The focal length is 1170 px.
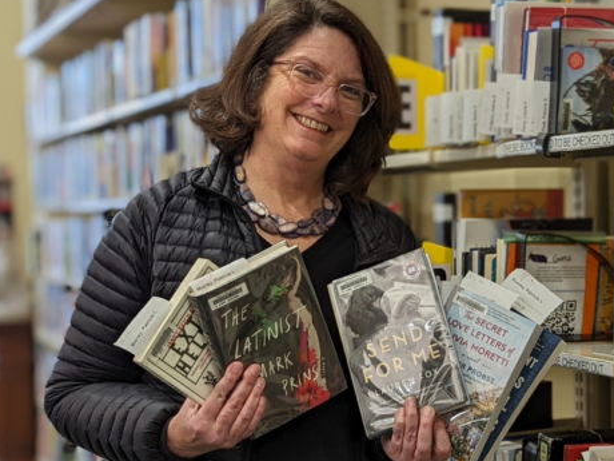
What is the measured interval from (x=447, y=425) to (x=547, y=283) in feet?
2.10

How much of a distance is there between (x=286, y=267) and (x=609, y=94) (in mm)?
811

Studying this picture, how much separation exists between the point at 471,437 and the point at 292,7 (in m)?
0.70

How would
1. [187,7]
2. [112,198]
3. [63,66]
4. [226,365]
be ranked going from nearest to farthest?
[226,365] → [187,7] → [112,198] → [63,66]

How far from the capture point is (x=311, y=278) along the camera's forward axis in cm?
175

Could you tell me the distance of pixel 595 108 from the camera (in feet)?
6.98

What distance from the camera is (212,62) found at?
12.2 feet

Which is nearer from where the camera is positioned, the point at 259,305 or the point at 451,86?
the point at 259,305

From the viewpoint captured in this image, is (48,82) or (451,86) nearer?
(451,86)

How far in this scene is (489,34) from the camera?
8.96 feet

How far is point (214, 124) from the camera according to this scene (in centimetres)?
181

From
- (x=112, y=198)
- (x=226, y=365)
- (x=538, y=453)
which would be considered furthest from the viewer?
(x=112, y=198)

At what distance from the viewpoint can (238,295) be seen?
5.28 feet

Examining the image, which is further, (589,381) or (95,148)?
(95,148)

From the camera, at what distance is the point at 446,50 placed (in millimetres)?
2692

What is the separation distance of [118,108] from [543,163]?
2427 mm

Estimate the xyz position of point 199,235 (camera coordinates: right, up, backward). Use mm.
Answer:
(-155, -8, -1722)

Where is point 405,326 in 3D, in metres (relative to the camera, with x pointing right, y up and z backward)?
(0.14, -0.14, -1.71)

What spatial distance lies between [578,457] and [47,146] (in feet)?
15.8

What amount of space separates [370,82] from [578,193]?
101cm

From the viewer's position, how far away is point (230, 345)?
63.7 inches

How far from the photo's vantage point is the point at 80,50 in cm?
612

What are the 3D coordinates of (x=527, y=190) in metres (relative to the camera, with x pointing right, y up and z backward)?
(0.51, 0.09, -2.68)
